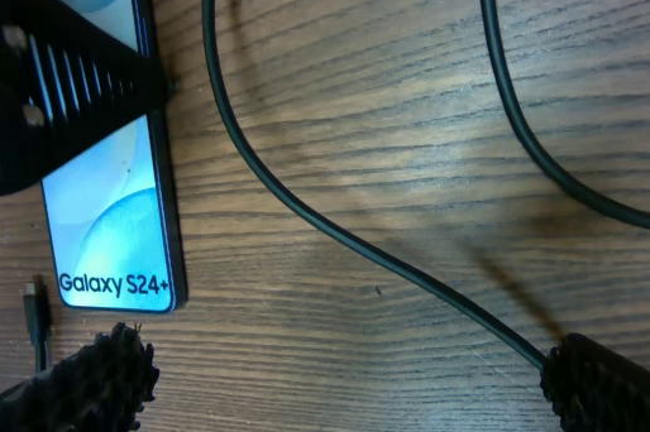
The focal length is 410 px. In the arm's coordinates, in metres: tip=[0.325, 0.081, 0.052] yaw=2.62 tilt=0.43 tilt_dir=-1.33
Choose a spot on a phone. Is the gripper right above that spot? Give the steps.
Phone: at (108, 192)
Where the gripper would land: (408, 277)
Offset right in the image ≈ -0.136 m
Offset up in the image ≈ 0.027 m
Image right, in the arm's axes = (cos(yaw), sin(yaw)) = (cos(2.62), sin(2.62)) = (-0.867, 0.498)
Image up, in the arm's axes = (-sin(yaw), cos(yaw)) = (-0.498, -0.867)
Move = offset right * image right + offset up * image up = -0.136 * (-0.867, 0.498) + 0.027 * (-0.498, -0.867) = (0.104, -0.091) m
Target = tip + move = (0.325, 0.081) + (0.104, -0.091) = (0.429, -0.010) m
Distance to move = sqrt(0.104^2 + (-0.091)^2) = 0.138 m
Lined up (within 0.02 m)? 0.138 >= 0.02, so no
